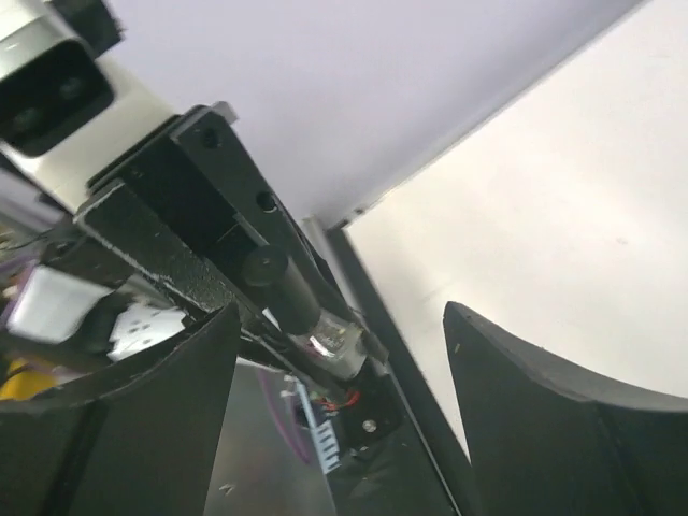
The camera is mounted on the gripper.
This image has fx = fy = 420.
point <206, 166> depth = 6.7 inches
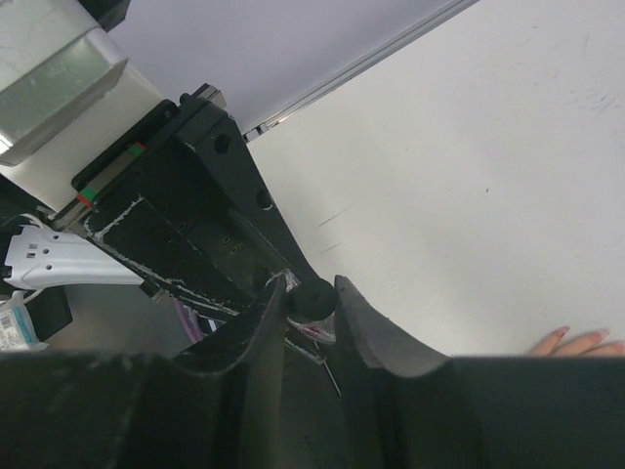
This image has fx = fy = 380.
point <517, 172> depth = 20.3 inches
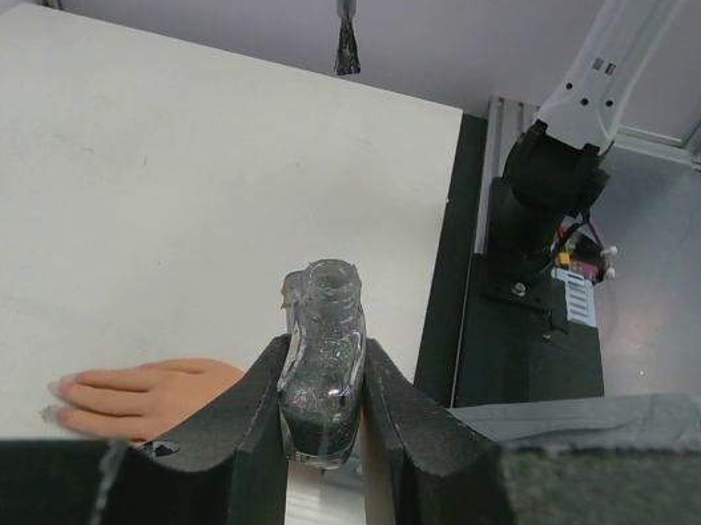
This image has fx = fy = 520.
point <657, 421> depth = 15.2 inches
